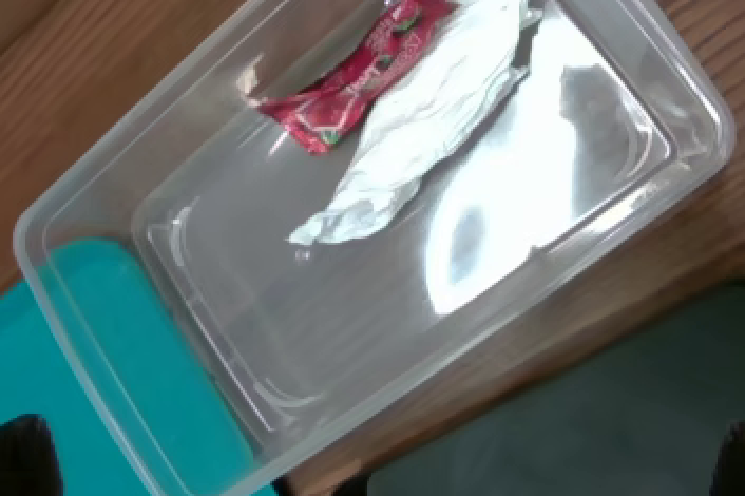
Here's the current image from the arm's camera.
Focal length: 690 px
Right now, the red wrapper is 0.312 meters from the gripper tips.
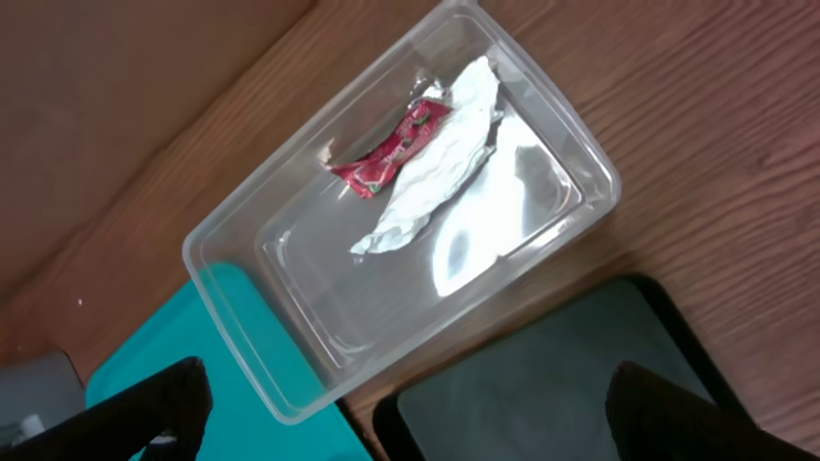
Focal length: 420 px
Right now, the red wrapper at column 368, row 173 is 0.311 meters from the gripper tips.
